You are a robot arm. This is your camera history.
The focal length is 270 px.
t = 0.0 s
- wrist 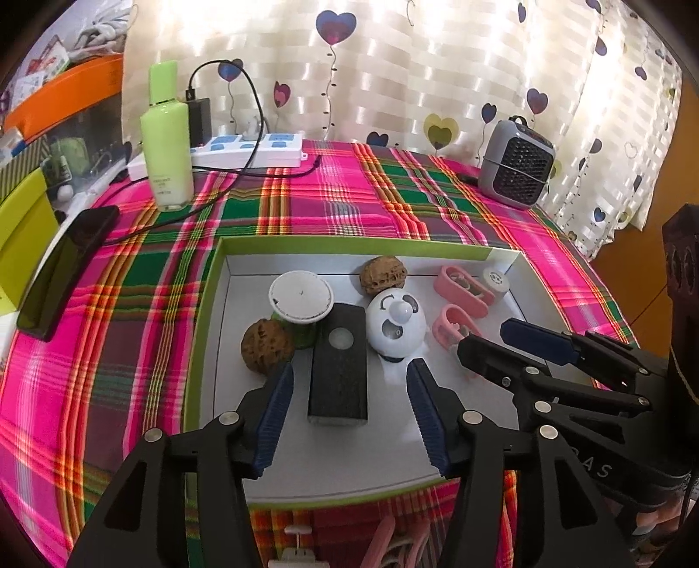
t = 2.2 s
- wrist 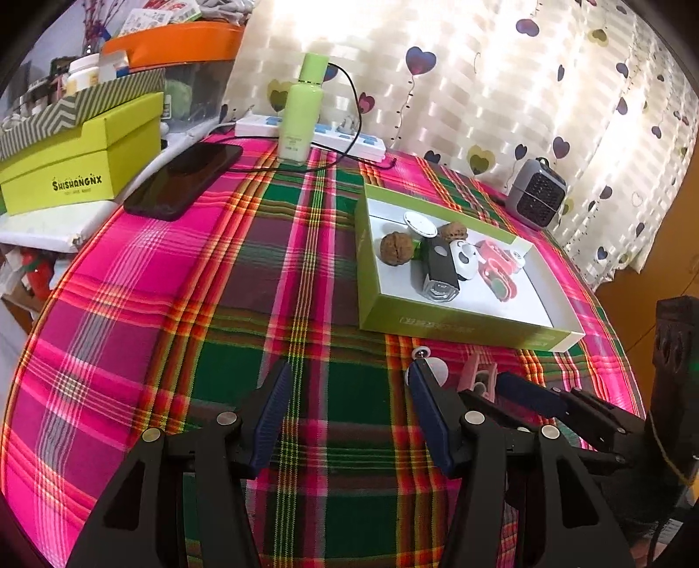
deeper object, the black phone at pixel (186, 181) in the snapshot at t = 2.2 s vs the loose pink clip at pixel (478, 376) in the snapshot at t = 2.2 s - The black phone
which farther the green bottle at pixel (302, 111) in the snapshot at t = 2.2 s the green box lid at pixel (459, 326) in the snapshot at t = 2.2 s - The green bottle
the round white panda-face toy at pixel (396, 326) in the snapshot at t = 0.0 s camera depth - 0.151 metres
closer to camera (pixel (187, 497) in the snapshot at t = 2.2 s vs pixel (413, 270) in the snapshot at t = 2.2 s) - Pixel (187, 497) in the snapshot at t = 2.2 s
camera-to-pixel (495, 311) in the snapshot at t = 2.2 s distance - 0.228 metres
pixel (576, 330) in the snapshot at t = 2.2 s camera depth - 0.211 metres
